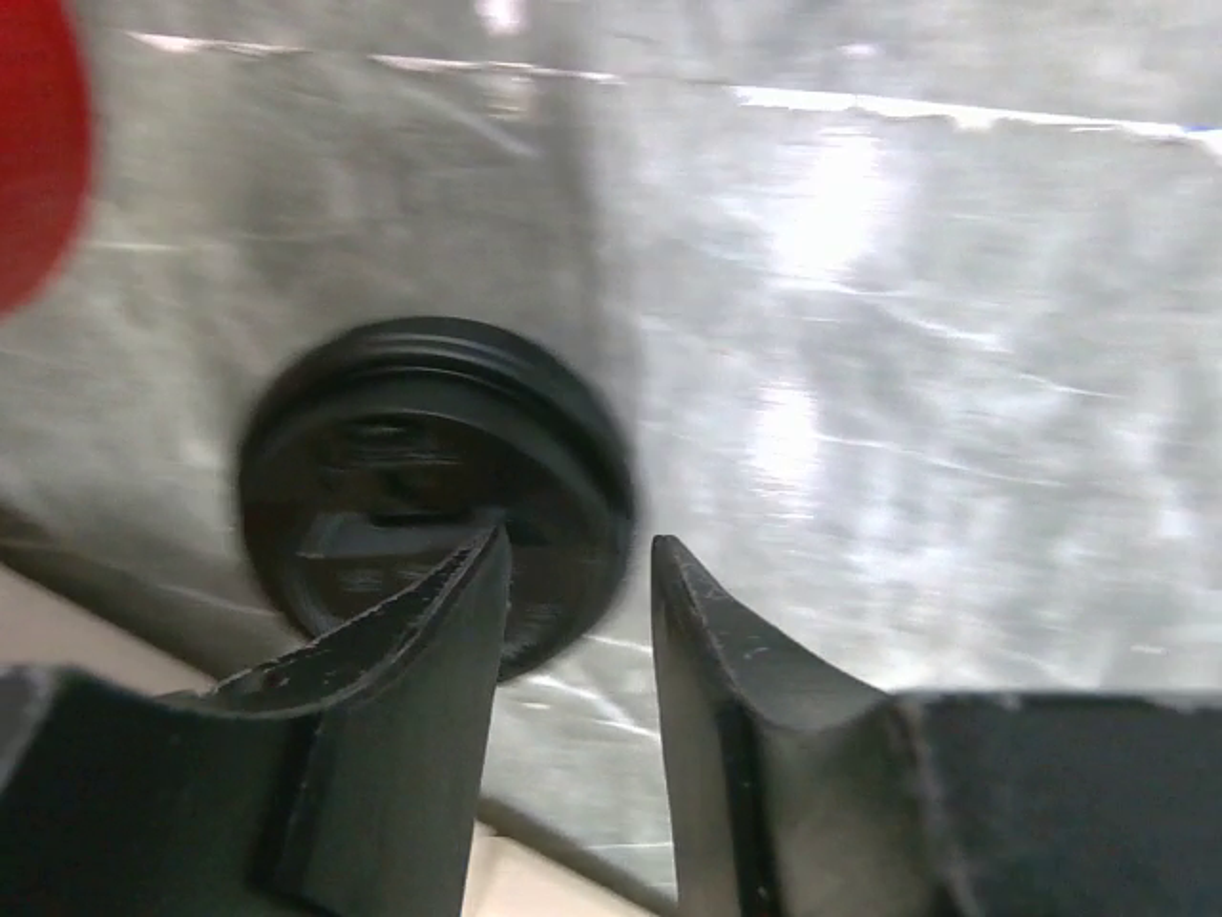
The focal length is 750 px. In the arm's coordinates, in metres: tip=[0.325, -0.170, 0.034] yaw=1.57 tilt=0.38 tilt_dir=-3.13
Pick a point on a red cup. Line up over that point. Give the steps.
Red cup: pixel (44, 94)
Going straight down, the gripper lands at: (580, 528)
Offset right in the picture ≈ -0.085 m
Offset up in the picture ≈ 0.081 m
Picture right, in the arm's axes = (cos(yaw), sin(yaw)) = (cos(1.57), sin(1.57)) = (0.001, 1.000)
Picture up, in the arm's axes = (-sin(yaw), cos(yaw)) = (-1.000, 0.001)
Move = offset right × picture right + offset up × picture up = -0.085 × (0.001, 1.000) + 0.081 × (-1.000, 0.001) = (-0.081, -0.085) m
Goal = tip + move = (0.325, -0.170) + (-0.081, -0.085) = (0.244, -0.255) m
Distance to move = √((-0.081)² + (-0.085)²) = 0.117 m
Lined up to begin with (within 0.02 m)? 0.117 ≥ 0.02, so no
